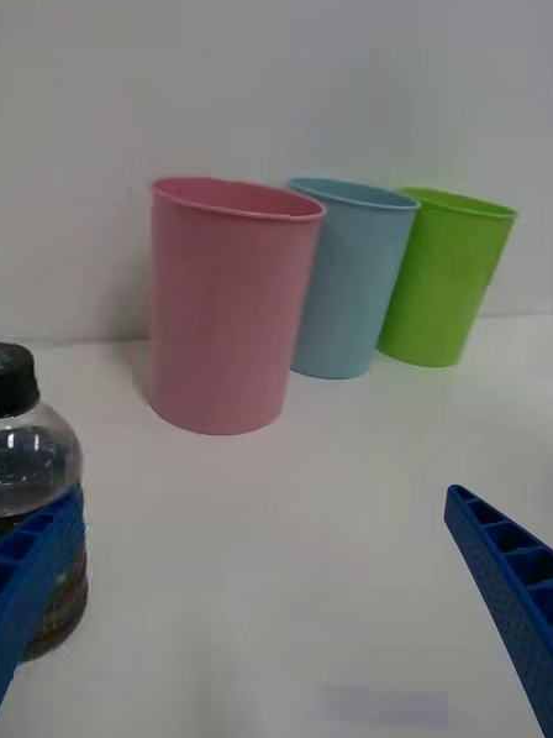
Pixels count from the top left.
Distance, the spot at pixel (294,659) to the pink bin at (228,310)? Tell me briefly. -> Looks like 10.5in.
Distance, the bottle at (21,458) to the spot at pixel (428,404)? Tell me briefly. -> Looks like 19.7in.
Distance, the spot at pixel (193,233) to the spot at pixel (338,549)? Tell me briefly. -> Looks like 10.9in.
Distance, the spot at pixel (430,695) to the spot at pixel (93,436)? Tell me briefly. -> Looks like 13.5in.
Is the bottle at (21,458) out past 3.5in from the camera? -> Yep.
